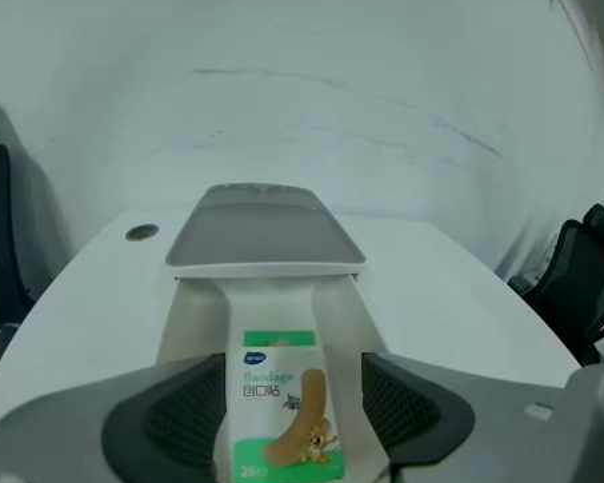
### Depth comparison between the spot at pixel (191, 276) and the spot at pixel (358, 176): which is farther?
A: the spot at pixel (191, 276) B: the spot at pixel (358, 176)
B

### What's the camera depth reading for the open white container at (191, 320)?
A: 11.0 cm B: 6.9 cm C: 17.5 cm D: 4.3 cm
C

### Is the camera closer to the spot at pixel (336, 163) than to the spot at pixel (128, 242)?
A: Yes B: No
B

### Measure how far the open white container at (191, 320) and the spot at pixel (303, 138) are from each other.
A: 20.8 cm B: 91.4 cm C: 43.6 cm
C

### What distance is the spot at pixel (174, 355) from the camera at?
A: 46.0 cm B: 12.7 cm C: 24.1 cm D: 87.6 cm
B

